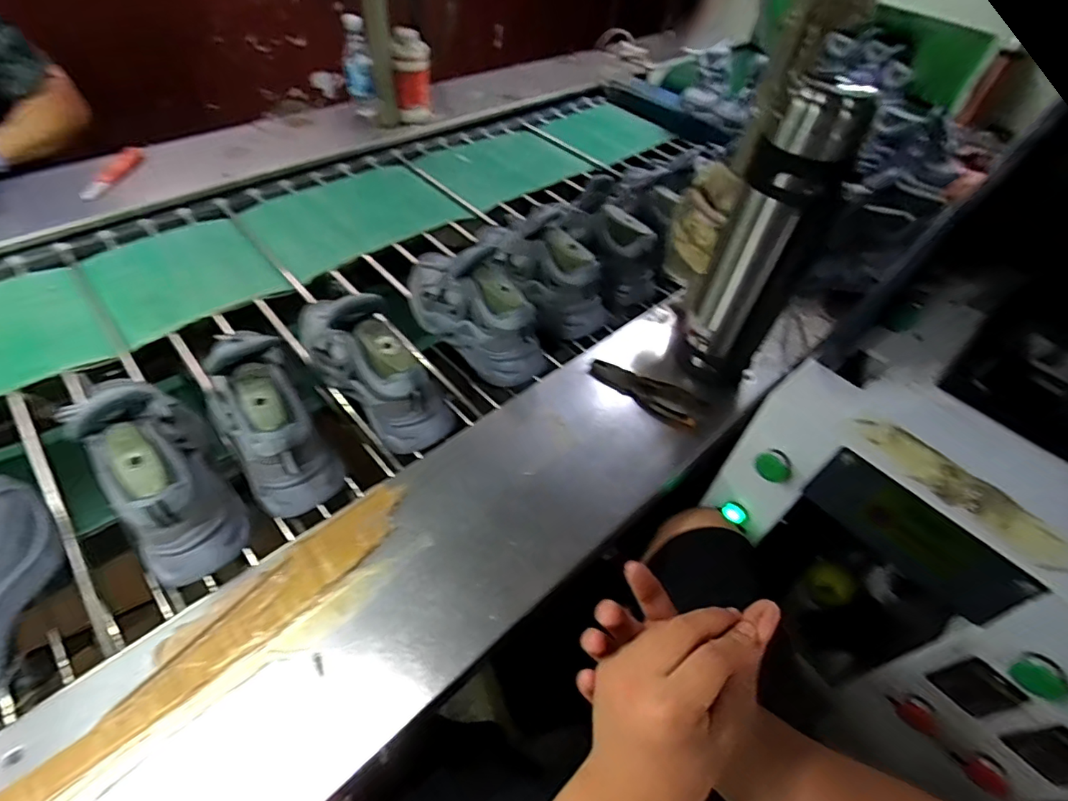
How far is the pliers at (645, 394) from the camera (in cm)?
77.1
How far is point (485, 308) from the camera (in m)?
0.76
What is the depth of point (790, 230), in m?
0.63
